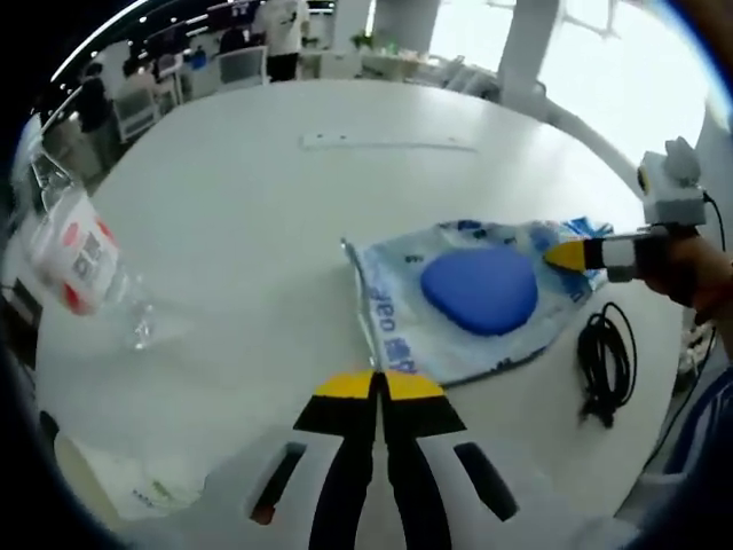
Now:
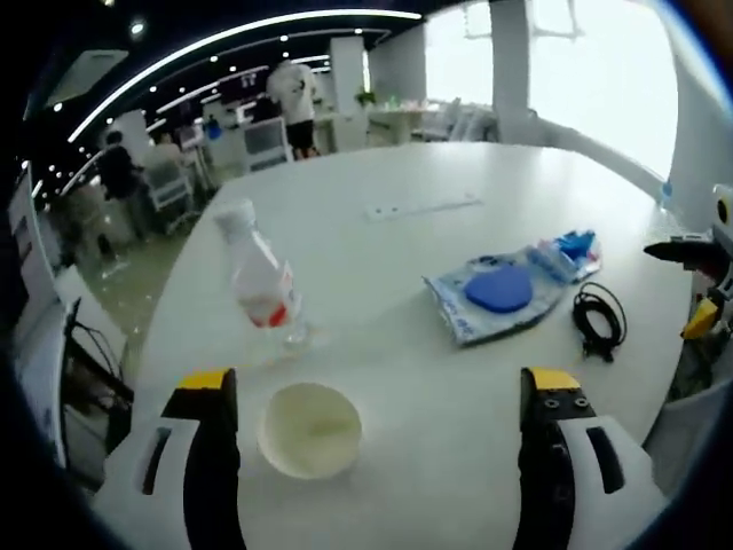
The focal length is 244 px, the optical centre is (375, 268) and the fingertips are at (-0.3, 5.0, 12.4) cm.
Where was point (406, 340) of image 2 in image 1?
[298, 351]
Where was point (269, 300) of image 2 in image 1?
[48, 271]
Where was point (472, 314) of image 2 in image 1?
[424, 331]
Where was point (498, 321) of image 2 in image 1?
[471, 351]
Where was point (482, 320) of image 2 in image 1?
[441, 346]
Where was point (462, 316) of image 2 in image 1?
[402, 333]
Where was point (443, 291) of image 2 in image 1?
[378, 275]
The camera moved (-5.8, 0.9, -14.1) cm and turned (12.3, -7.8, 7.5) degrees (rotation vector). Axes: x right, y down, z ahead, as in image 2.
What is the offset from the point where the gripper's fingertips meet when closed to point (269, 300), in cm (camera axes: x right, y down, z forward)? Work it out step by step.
In image 1: (48, 271)
Lens distortion: too large to triangulate
Depth ≈ 18.9 cm
Right of the camera ≈ -8.9 cm
Down from the camera ≈ 2.7 cm
Offset = (right, down, depth) − fingertips = (-8.9, 2.7, 18.9) − (-0.3, 5.0, 12.4) = (-8.6, -2.3, 6.5) cm
Would closing now pinch that exact spot? no
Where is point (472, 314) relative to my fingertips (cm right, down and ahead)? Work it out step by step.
In image 1: (424, 331)
Lens distortion: small
With the camera's turn undone = (424, 331) rotated by (-12.3, 7.8, -7.5) degrees = (478, 385)
Disparity in y = 385 − 314 = 71 px
Pixels from centre = 385 − 268 = 117 px
Depth = (focal length × move down − pixels from centre × move ahead) ÷ disparity = (244 × 0.9 − 117 × (-14.1)) ÷ 71 = (219.6 − (-1649.7)) ÷ 71 = 1869.3 ÷ 71 = 26.3 cm
Right of the camera ≈ 11.2 cm
Down from the camera ≈ 5.3 cm
Offset = (right, down, depth) − fingertips = (11.2, 5.3, 26.3) − (-0.3, 5.0, 12.4) = (11.5, 0.3, 13.9) cm
Would closing now pinch that exact spot? no
